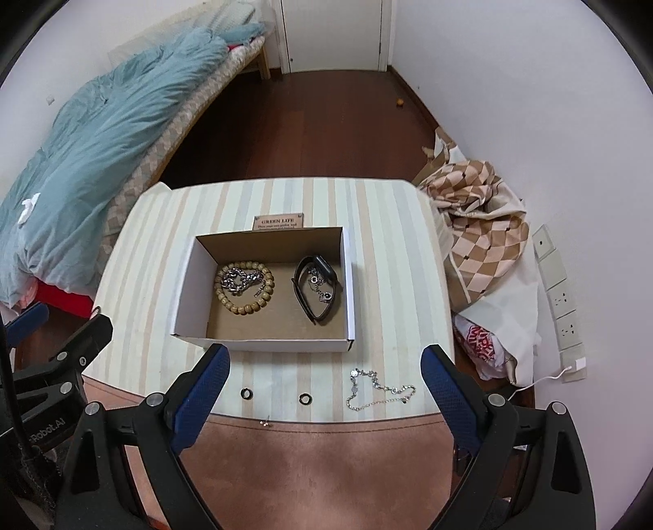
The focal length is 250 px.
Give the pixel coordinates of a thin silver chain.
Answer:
(378, 389)

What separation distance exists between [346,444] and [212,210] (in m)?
0.388

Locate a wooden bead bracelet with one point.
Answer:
(245,307)

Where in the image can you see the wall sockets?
(561, 302)

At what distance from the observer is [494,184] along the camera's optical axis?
0.671m

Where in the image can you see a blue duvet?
(94, 135)

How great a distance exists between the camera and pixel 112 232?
41.6cm

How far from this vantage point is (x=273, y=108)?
4.448 ft

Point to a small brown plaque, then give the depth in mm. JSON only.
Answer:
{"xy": [278, 221], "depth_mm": 360}

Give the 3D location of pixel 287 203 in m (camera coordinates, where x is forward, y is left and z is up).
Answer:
(0.373, 0.056, 0.113)

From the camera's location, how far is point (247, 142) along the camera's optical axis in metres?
1.179

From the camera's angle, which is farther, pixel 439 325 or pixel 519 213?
pixel 519 213

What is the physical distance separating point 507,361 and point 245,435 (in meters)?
0.611

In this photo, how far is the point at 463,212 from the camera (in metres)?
0.645

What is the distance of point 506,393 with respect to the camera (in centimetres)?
58.6

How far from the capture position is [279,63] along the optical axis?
1.604 metres

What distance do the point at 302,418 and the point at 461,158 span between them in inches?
36.77

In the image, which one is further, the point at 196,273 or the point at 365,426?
the point at 196,273

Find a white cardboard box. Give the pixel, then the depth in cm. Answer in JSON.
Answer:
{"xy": [261, 345], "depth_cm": 23.4}

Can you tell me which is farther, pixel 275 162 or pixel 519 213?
pixel 275 162

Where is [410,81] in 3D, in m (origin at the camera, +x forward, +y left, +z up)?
(1.314, -0.616, 1.400)

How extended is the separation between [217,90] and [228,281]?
3.309 ft

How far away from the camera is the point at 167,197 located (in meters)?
0.401
